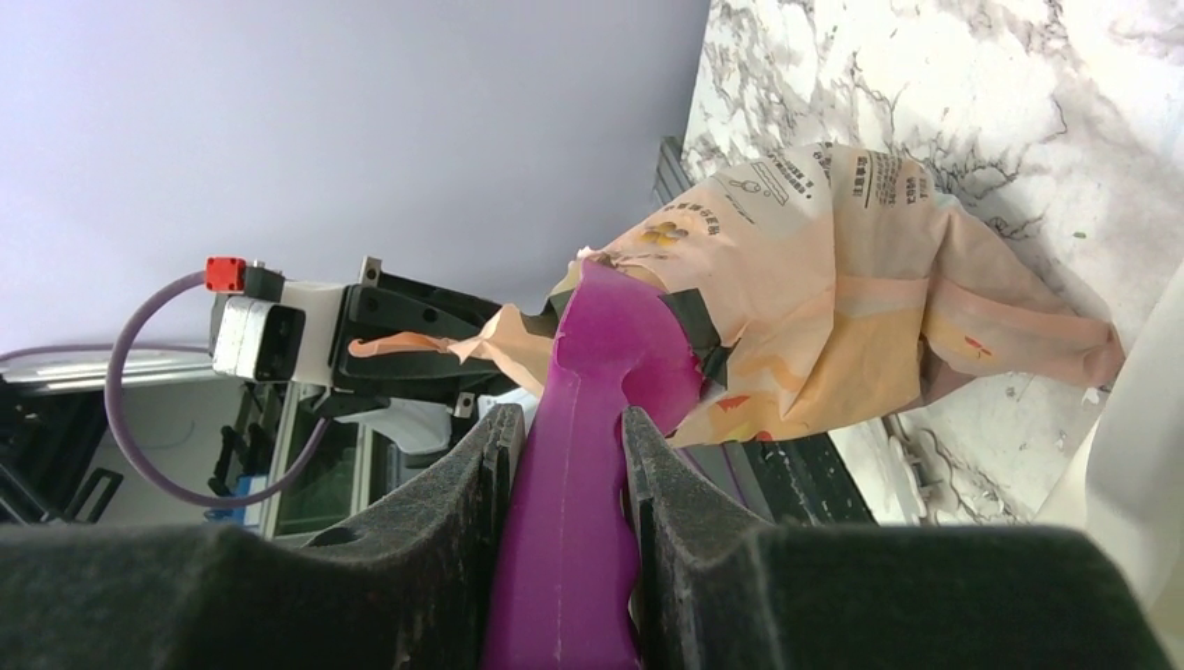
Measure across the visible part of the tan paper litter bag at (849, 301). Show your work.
Actual size ~ 13.4 cm
Edge pixels: (823, 145), (870, 417)
Size in pixels = sqrt((870 - 823)**2 + (417 - 145)**2) = 276 px
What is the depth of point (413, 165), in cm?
69.9
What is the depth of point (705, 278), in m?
0.216
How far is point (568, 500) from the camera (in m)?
0.106
